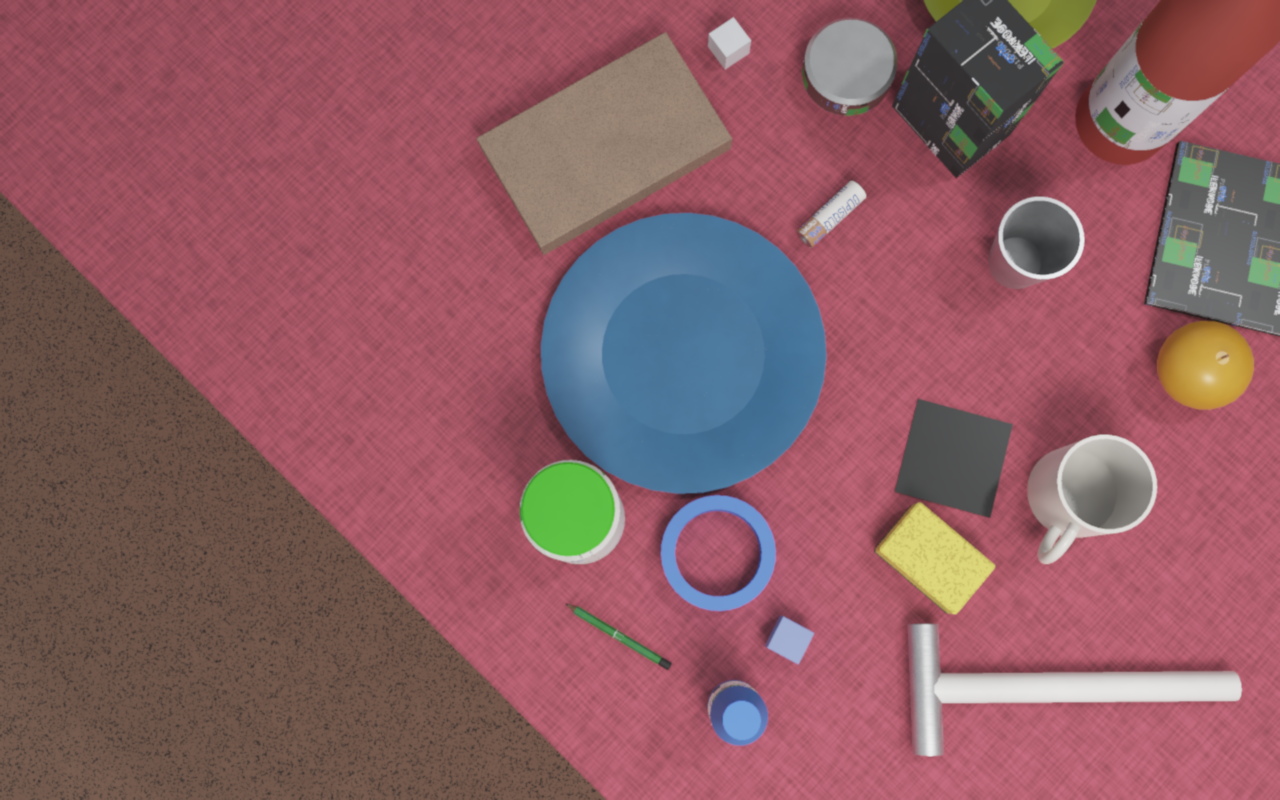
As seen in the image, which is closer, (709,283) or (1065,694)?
(1065,694)

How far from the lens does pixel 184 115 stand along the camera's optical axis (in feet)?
3.964

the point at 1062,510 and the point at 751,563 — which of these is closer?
the point at 1062,510

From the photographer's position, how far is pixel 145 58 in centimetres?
121.8

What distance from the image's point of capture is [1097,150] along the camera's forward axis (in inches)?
46.16

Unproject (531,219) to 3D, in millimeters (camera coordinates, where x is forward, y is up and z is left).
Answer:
(1155, 164, 99)

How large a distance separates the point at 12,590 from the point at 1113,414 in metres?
1.705

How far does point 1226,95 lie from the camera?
118.8cm

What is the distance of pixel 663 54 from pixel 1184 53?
1.471ft

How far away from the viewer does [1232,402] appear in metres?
1.145

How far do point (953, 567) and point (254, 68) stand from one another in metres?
0.797

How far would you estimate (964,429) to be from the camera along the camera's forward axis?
1144 mm

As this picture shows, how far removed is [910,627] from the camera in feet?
3.617

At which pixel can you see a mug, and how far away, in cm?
(1091, 490), 113.2 cm

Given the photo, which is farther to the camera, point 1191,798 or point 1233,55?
point 1191,798

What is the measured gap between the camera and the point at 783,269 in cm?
115.7

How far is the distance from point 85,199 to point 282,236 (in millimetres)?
192

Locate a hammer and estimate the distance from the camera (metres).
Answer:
[1038,688], 1.086 metres

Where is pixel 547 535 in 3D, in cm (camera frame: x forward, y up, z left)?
(99.4, -10.6, 7.2)
